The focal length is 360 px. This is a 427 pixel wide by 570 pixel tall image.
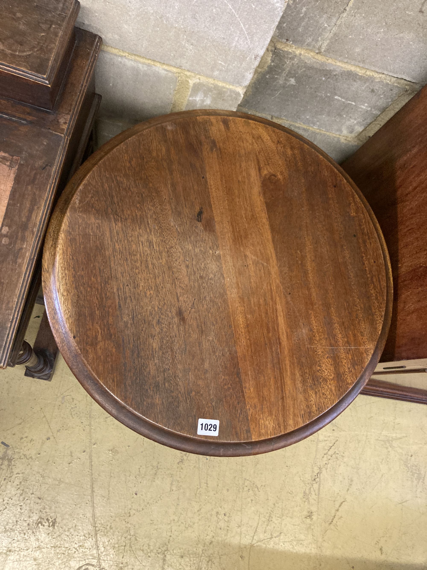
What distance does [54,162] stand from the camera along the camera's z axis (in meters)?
0.79

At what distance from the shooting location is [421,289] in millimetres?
1034

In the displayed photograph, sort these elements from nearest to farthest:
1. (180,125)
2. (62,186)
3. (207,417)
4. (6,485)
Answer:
(207,417) < (180,125) < (62,186) < (6,485)

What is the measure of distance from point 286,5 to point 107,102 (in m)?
0.59

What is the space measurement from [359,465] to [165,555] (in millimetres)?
869

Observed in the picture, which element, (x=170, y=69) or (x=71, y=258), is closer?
(x=71, y=258)

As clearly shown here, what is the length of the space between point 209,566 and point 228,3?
5.79 feet

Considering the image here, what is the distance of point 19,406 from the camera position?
135cm

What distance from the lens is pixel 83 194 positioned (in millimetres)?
794

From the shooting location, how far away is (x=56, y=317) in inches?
29.4

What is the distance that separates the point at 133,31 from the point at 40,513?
5.04 feet

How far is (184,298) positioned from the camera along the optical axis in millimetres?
808

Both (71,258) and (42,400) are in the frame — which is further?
(42,400)

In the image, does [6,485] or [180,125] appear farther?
[6,485]

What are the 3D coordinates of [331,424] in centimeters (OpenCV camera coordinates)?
(52, 62, 159)

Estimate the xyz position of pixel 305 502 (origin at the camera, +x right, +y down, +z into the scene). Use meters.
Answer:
(0.38, 0.89, 1.49)

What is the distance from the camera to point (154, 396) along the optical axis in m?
0.74

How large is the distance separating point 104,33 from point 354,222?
31.6 inches

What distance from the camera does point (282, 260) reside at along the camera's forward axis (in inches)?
34.8

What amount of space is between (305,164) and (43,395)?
4.04 feet

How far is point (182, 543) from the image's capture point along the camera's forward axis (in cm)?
135

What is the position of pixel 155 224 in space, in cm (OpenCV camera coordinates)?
(-13, -14, 83)

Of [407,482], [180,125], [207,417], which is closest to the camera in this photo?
[207,417]
